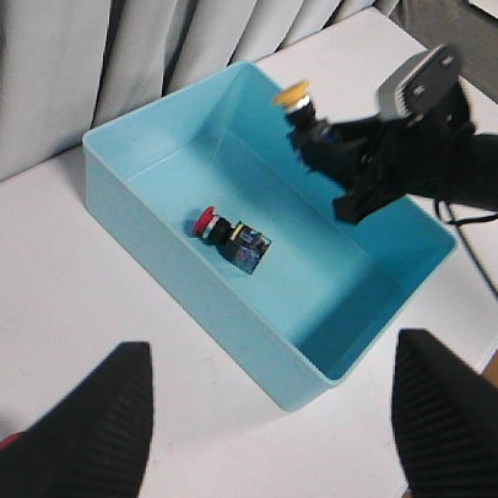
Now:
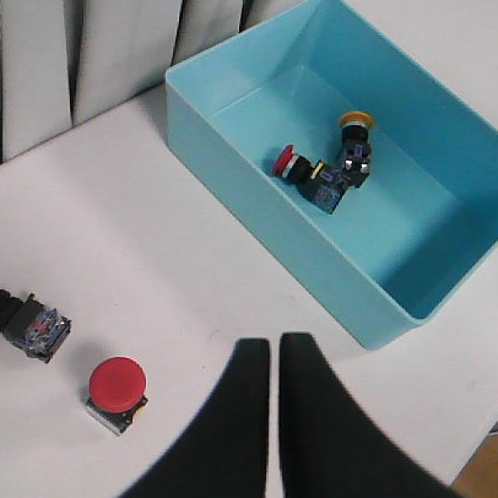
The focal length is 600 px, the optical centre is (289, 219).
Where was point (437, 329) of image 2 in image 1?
[351, 388]
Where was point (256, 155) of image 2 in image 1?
[176, 216]
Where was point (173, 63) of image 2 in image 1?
[93, 125]
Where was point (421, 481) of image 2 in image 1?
on the gripper
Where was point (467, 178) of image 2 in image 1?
[381, 238]
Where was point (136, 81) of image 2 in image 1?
[55, 142]
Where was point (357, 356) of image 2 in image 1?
[275, 418]
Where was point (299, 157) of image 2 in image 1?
[220, 218]
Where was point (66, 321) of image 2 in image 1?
out of view
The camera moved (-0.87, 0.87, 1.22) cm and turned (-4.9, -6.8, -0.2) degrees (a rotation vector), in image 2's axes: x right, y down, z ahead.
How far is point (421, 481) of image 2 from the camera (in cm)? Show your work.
Match in image 1: it moves with the camera, so can't triangulate
Depth ~ 6.7 cm
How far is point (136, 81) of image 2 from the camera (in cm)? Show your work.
Match in image 1: (55, 142)
Lens distortion: small
Without the rotation = (55, 142) rotated by (4.9, 6.8, 0.2) degrees = (131, 92)
Disparity in y = 92 - 81 = 11 px
Pixels from centre = 92 - 219 = -127 px
Depth = (focal length * move down - pixels from centre * move ahead) / disparity = (600 * 0.87 - (-127) * 1.22) / 11 = (522 - (-154.94)) / 11 = 676.94 / 11 = 61.5 cm
